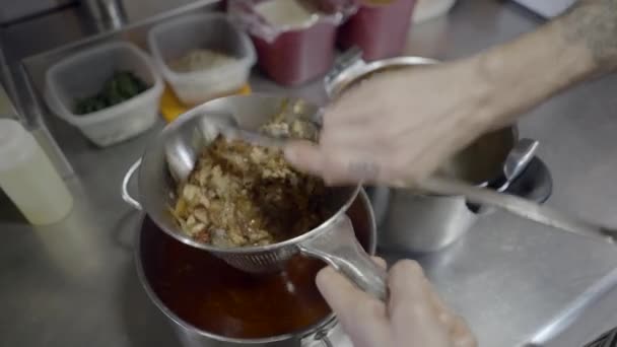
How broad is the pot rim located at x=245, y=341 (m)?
0.254
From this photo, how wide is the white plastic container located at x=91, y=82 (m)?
0.166
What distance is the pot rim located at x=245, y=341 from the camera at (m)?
0.906
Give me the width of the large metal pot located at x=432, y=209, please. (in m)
0.256
